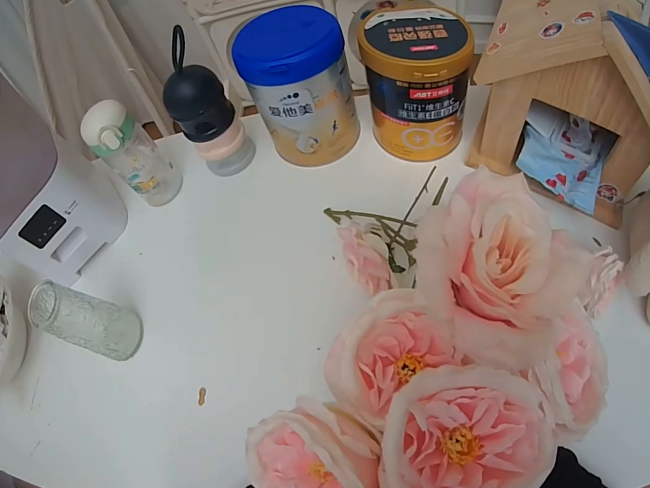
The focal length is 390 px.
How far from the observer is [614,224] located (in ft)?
1.302

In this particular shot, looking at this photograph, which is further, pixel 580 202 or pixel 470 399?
pixel 580 202

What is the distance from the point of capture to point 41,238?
431mm

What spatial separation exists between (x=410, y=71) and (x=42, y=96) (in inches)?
63.24

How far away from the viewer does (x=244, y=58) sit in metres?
0.377

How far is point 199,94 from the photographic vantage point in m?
0.430

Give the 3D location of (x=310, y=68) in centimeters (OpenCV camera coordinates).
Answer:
(-1.5, -18.6, 37.6)

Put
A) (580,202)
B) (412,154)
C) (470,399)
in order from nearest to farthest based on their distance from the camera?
1. (470,399)
2. (580,202)
3. (412,154)

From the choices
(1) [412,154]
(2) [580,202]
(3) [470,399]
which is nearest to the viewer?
(3) [470,399]

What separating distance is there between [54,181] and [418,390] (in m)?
0.494

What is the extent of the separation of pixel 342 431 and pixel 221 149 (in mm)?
428

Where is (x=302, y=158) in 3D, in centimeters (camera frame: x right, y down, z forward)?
(-3.0, -11.7, 51.5)

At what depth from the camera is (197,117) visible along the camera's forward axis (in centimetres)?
44.7

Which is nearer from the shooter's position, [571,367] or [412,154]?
[571,367]

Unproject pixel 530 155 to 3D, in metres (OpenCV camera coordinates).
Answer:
(0.240, -0.108, 0.398)

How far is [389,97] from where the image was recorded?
1.403ft

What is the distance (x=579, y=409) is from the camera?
0.152m

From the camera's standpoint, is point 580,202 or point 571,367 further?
point 580,202

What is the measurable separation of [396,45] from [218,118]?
23.9 centimetres

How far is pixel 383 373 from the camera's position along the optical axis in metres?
0.191

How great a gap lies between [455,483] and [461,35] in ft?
1.329

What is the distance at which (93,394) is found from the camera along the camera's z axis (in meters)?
0.440

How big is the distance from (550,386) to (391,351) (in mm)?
91
